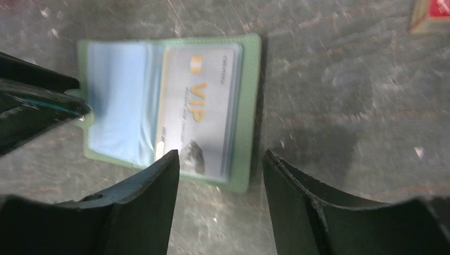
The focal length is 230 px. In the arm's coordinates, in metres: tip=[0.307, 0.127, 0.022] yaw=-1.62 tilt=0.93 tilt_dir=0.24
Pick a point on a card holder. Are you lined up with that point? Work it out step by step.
Card holder: pixel (169, 90)
Where the gripper would land if lowered straight down: (223, 153)
Offset right in the picture ~ -0.042 m
Offset up in the picture ~ 0.044 m
Picture right, in the arm's axes = (cos(yaw), sin(yaw)) = (cos(-1.62), sin(-1.62)) = (-0.049, -0.999)
Picture up, in the arm's axes = (-sin(yaw), cos(yaw)) = (0.999, -0.049)
Move = offset right * picture right + offset up * picture up = -0.042 * (-0.049, -0.999) + 0.044 * (0.999, -0.049) = (0.046, 0.040) m
New position = tip + move = (0.307, 0.127) + (0.046, 0.040) = (0.353, 0.167) m
Distance to move = sqrt(0.046**2 + 0.040**2) = 0.061 m
Lined up (within 0.02 m)? 0.061 >= 0.02, so no
